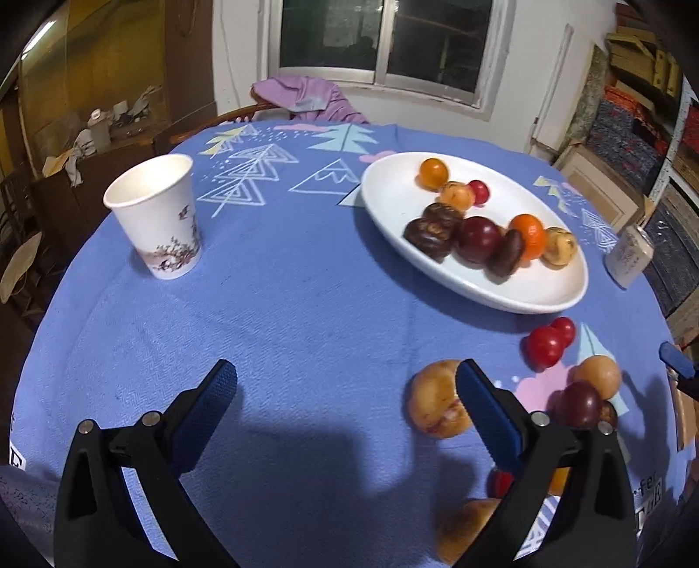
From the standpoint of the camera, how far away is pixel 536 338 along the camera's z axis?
0.515ft

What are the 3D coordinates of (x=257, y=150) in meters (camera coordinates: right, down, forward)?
(-0.131, -0.205, 0.348)

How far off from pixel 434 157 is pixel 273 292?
0.797ft

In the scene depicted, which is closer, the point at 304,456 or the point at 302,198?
the point at 304,456

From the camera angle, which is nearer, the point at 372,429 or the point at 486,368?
the point at 372,429

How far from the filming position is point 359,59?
97.9cm

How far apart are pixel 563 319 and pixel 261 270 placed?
0.823 ft

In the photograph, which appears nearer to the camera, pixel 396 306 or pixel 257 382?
pixel 257 382

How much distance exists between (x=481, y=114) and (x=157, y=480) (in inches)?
62.39

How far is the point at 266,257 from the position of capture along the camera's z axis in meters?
0.212

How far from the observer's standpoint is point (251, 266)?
0.204 meters

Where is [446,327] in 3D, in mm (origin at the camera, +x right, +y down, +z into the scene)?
(73, 29, 182)

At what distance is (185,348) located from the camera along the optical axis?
15.3cm

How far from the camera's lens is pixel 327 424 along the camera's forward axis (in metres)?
0.135

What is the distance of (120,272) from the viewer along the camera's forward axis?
0.181 meters

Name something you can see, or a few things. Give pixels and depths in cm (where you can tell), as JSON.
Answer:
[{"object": "drink can", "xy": [629, 256]}, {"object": "paper cup", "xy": [157, 219], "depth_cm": 14.4}, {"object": "purple plum", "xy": [577, 404]}, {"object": "speckled tan fruit", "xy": [433, 402], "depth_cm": 12.2}, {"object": "white oval plate", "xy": [393, 192], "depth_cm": 27.4}]

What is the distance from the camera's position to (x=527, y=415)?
2.50 inches

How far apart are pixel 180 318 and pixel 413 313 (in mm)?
169
